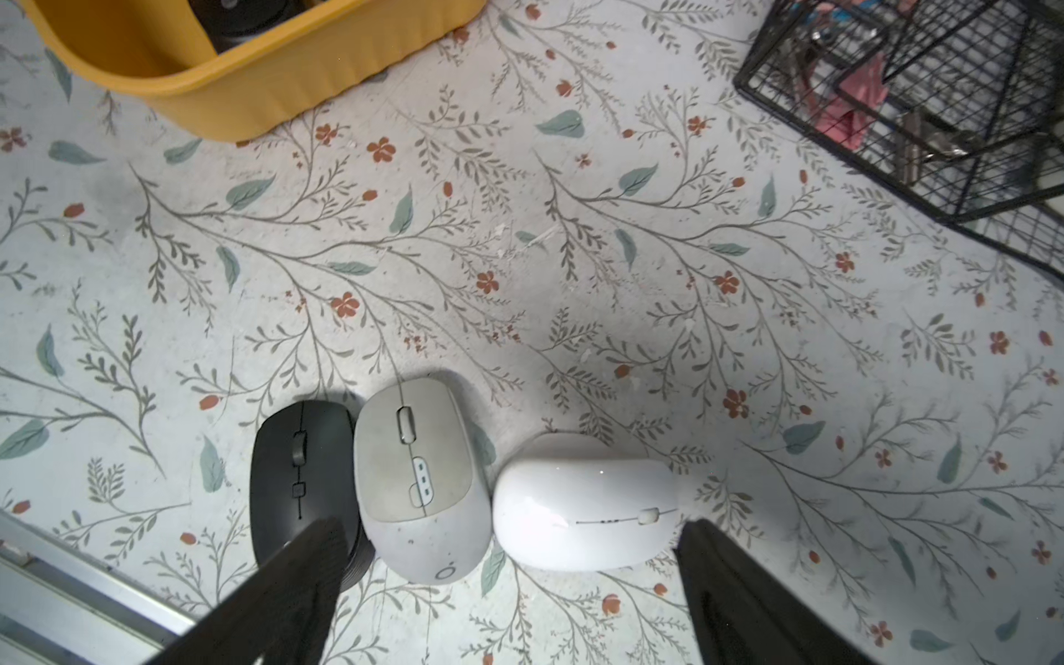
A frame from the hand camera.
Is the white mouse at pixel (419, 481) small enough across to fit a 8.1 cm opening? Return JSON.
Answer: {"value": true}
